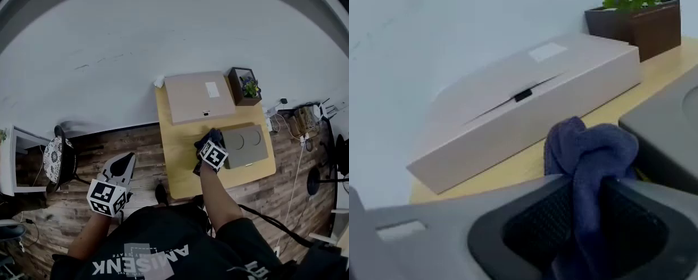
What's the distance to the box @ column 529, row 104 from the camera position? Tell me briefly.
19 centimeters.
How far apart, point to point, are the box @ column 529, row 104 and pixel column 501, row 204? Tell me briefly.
Straight line: 13 centimeters.
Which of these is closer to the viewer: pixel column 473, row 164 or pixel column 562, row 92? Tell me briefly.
Pixel column 562, row 92 is in front.
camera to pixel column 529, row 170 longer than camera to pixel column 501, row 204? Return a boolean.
True
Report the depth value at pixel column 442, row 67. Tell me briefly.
The depth is 39 centimeters.
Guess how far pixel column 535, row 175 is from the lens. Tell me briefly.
Depth: 19 centimeters.
